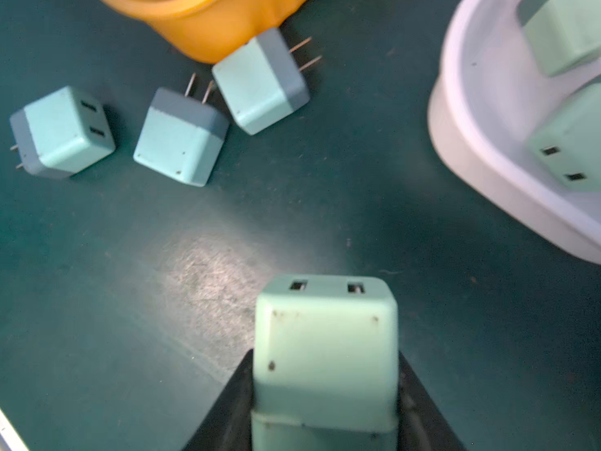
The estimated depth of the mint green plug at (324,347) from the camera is 72 mm.
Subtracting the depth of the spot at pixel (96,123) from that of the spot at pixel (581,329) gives -34 mm.
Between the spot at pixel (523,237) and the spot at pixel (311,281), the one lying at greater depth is the spot at pixel (523,237).
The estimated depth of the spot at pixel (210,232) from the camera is 186 mm.
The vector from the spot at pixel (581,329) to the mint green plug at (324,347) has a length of 178 mm.
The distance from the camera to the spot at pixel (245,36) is 163 mm.
